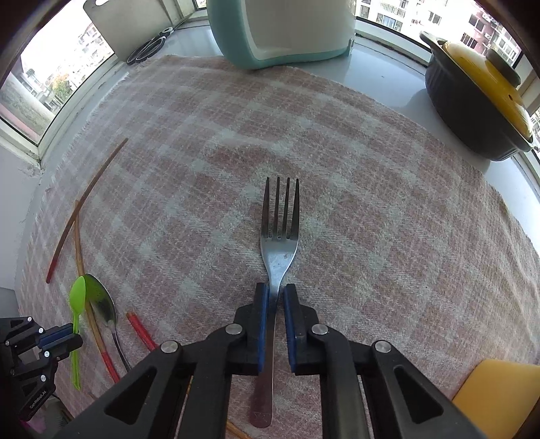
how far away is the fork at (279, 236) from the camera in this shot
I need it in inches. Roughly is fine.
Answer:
5 inches.
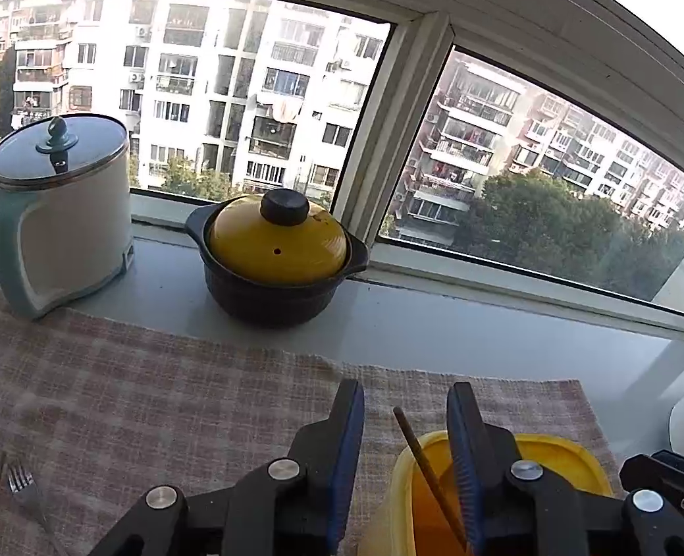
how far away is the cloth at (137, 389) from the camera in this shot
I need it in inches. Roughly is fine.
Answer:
13 inches.
